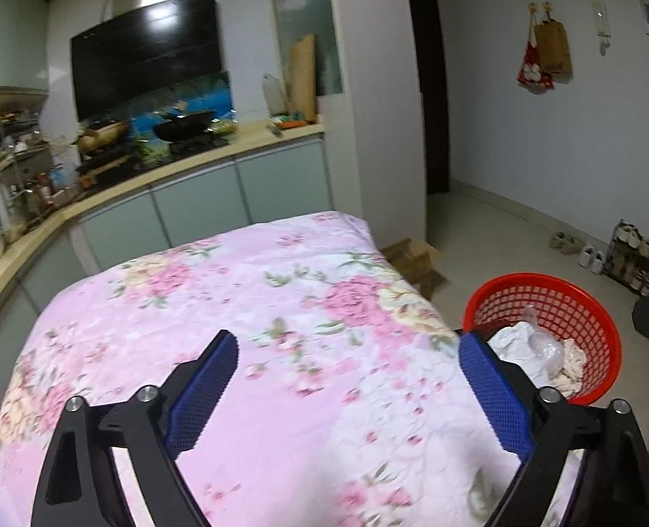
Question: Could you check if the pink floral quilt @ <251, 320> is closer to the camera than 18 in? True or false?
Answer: True

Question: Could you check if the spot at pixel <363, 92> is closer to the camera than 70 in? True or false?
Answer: True

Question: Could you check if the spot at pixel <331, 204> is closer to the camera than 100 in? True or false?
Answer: True

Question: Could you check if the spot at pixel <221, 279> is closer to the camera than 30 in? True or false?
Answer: True

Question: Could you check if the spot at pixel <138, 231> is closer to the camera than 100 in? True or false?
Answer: True

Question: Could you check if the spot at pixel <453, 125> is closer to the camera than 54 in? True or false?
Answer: False

